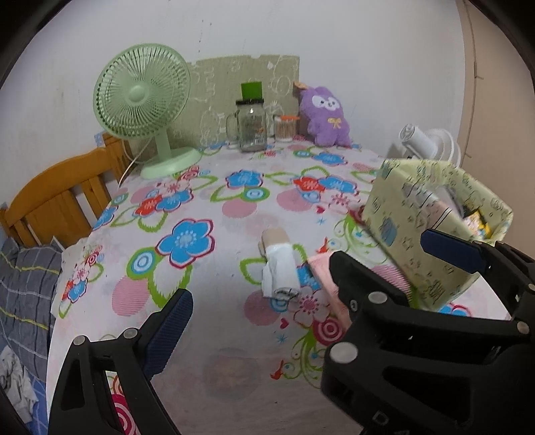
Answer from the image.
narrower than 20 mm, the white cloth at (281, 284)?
no
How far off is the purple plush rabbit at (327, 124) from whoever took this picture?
approx. 496 mm
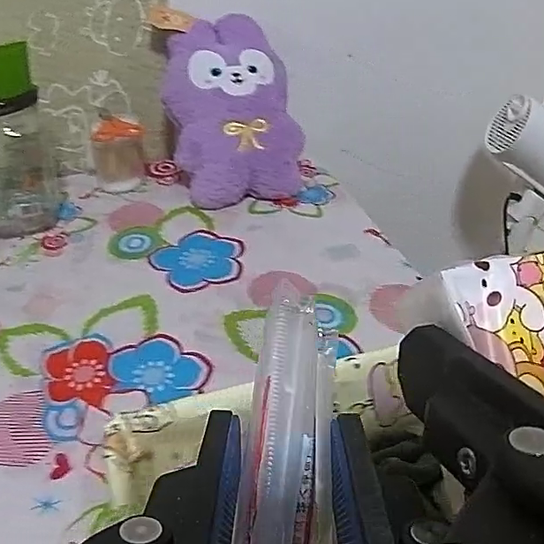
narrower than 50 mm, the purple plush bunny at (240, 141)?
no
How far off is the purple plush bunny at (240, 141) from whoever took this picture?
approx. 521 mm
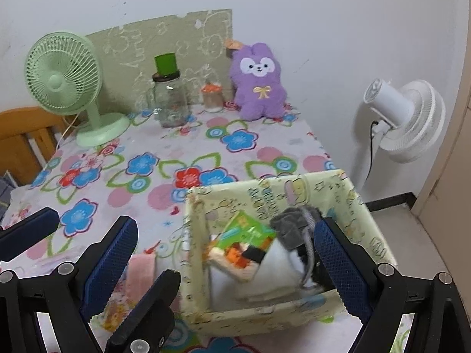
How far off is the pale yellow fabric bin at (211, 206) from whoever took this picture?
approx. 278 mm
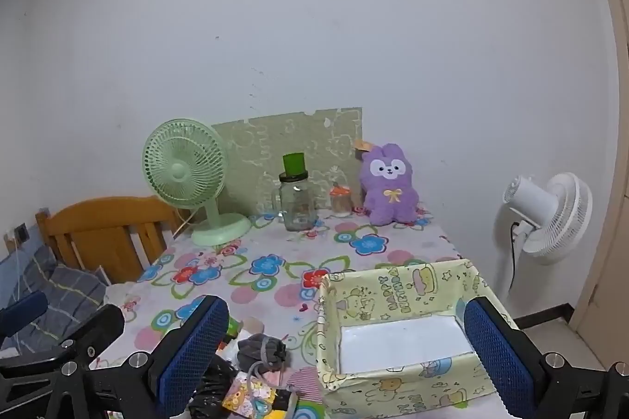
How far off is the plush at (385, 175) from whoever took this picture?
approx. 688 mm
